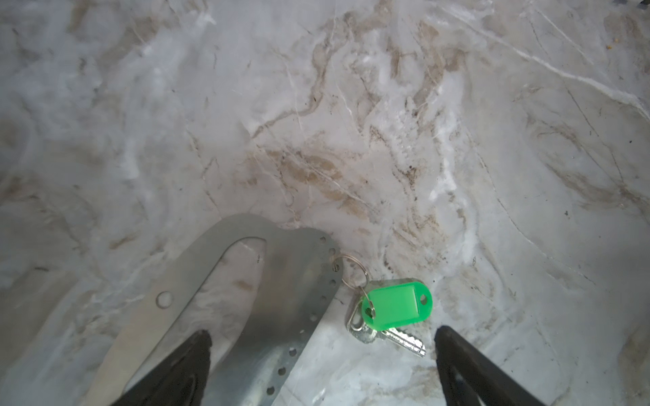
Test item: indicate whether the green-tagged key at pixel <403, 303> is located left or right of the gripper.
Relative to the end effector, the green-tagged key at pixel <403, 303> falls on the right.

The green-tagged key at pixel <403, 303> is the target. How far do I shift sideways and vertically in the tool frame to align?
To center the green-tagged key at pixel <403, 303> on the tool axis, the gripper moves 5.2 cm to the right and 2.0 cm down.

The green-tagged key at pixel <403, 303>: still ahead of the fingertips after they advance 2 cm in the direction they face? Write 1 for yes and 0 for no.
1

